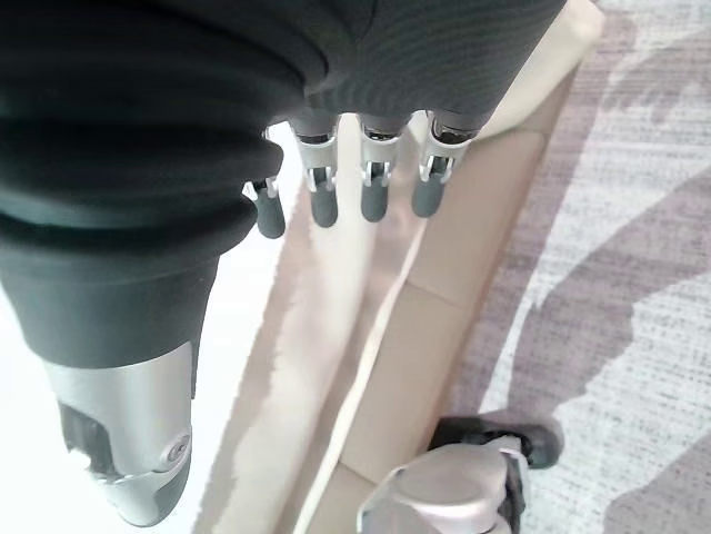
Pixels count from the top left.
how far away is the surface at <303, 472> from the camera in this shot 411 mm
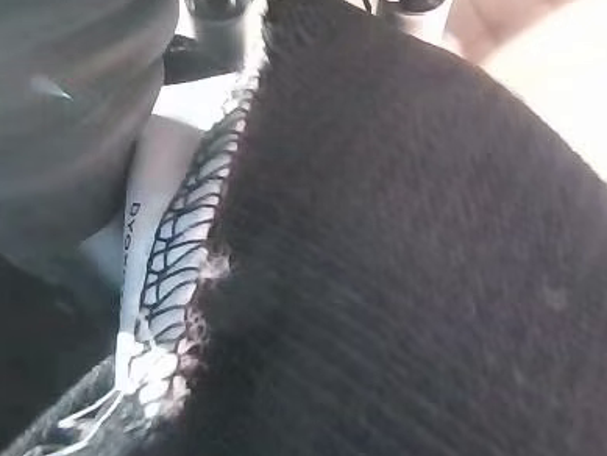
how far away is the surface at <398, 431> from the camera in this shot 45 mm
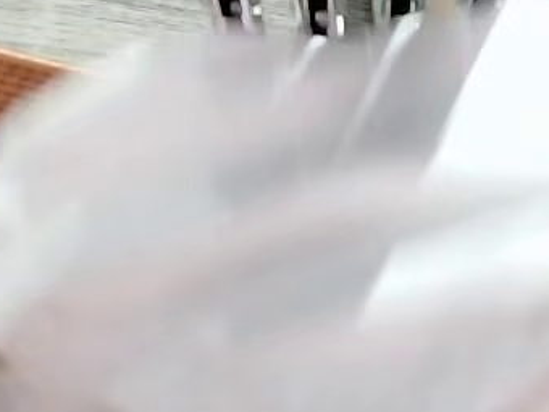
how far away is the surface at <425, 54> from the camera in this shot 128 mm
